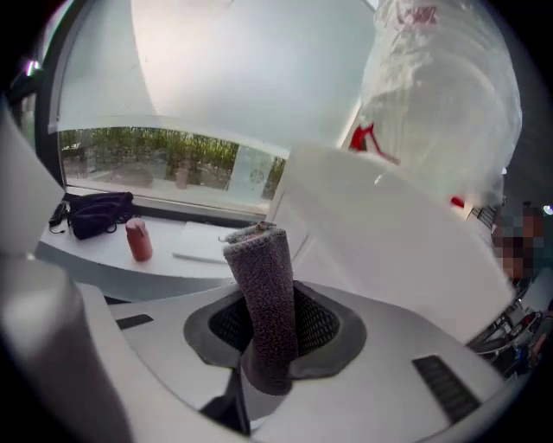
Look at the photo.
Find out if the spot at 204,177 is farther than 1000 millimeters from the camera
No.
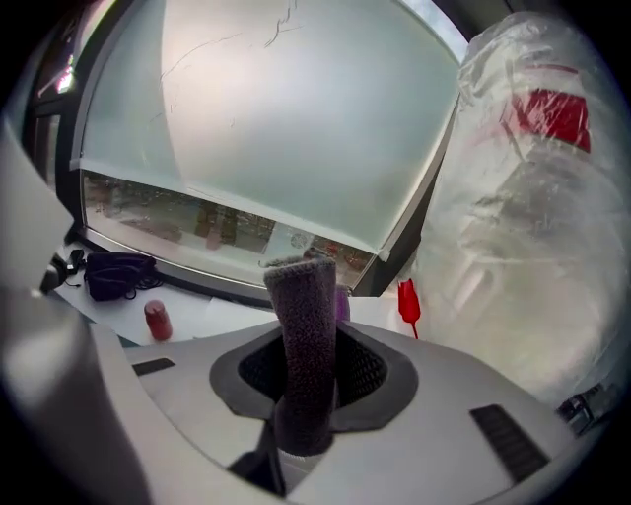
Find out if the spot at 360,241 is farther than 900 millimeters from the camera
No.
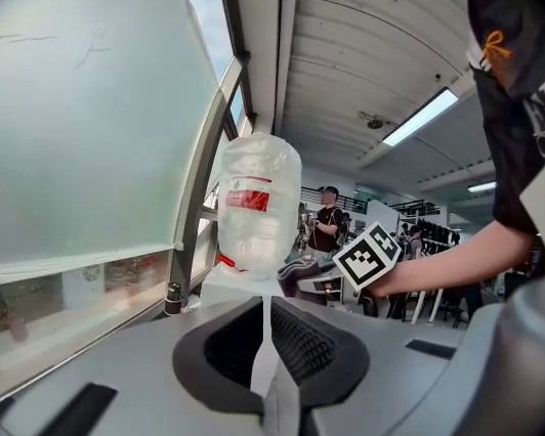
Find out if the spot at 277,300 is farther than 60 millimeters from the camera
Yes.
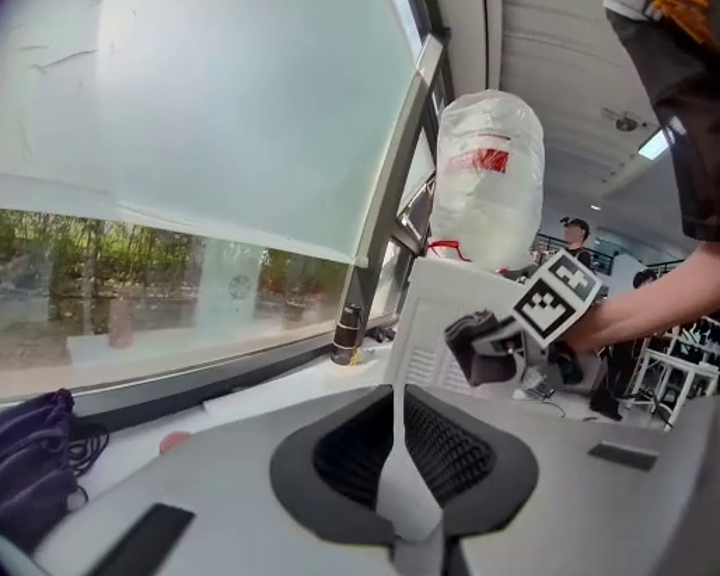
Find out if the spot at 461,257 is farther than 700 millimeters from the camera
No.
